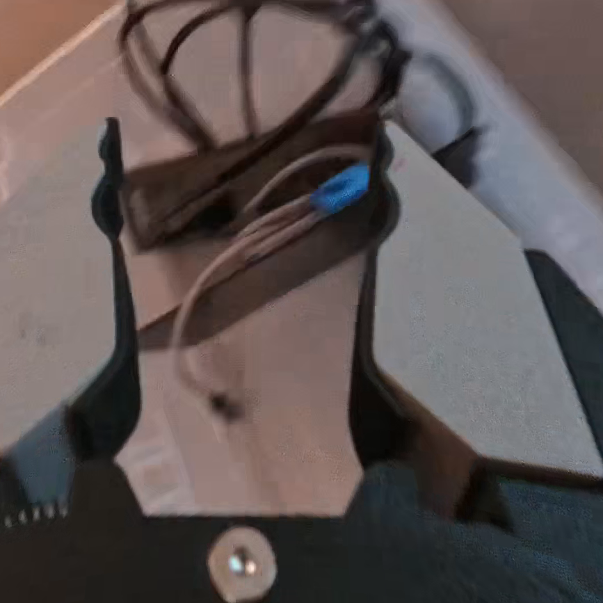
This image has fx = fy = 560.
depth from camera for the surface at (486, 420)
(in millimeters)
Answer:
73 mm
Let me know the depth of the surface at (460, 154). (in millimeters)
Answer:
230 mm
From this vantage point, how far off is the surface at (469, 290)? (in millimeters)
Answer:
87 mm
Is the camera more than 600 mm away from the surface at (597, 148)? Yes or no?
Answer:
no
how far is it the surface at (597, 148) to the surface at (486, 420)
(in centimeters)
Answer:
25.0 cm
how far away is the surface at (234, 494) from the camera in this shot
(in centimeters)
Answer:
31.9 cm
